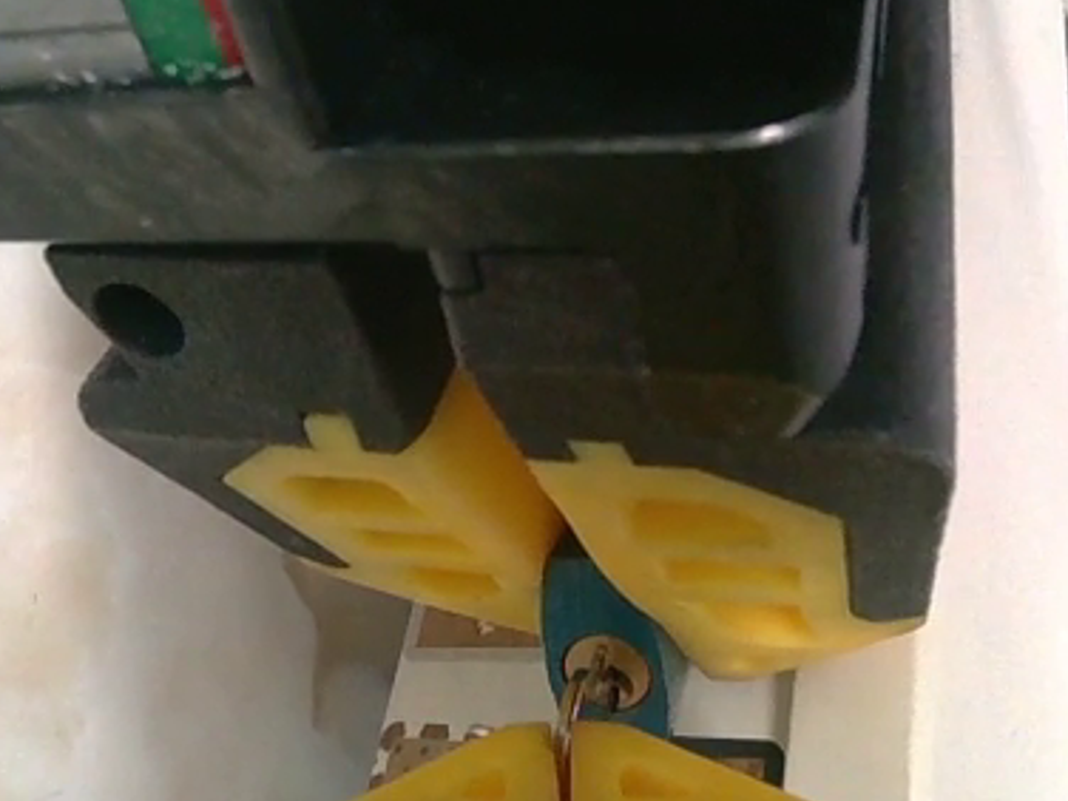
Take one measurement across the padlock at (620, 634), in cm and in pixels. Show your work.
Real span ≈ 1.1 cm
Endpoints: (541, 634), (666, 634)
Span in the image = 666 − 541 = 125 px
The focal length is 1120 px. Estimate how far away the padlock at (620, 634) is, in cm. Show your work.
Distance = focal length × real span ÷ span in the image = 1120 × 1.1 ÷ 125 = 9.9 cm
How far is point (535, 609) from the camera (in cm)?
10.7
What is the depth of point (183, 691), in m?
0.171
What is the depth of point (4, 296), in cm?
16.8
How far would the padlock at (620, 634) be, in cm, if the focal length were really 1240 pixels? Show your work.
Distance = focal length × real span ÷ span in the image = 1240 × 1.1 ÷ 125 = 10.9 cm
